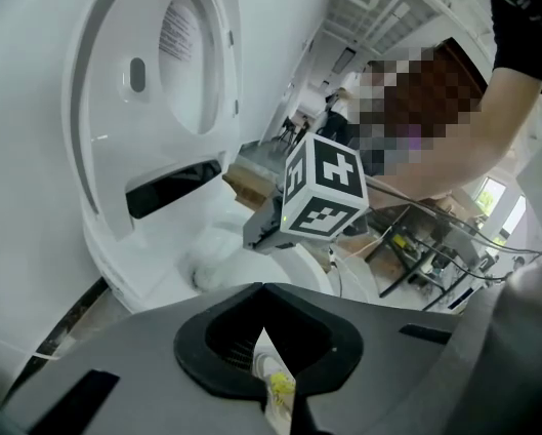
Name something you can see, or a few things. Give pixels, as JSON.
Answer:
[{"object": "shoe", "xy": [277, 389]}]

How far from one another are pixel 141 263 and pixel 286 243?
225mm

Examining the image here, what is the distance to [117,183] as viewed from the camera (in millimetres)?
125

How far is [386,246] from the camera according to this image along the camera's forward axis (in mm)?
1449

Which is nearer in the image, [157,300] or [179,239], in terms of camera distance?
[157,300]

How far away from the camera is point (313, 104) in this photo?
3.608 metres

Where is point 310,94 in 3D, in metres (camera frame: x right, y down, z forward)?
(1.153, -3.339, 3.484)

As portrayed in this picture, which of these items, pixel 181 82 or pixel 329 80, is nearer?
pixel 181 82

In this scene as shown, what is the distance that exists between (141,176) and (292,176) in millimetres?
216

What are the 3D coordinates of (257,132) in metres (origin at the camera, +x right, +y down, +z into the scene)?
(-0.153, -1.031, 1.719)

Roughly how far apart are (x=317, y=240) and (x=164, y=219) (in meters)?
0.242

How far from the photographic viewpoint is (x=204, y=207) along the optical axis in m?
0.358

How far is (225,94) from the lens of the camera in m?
0.289

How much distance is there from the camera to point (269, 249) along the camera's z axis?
9.63 inches

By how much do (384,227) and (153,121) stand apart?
1.968 metres

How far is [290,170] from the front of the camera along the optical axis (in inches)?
6.22

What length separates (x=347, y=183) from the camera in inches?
4.99

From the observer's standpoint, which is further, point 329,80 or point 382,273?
point 329,80
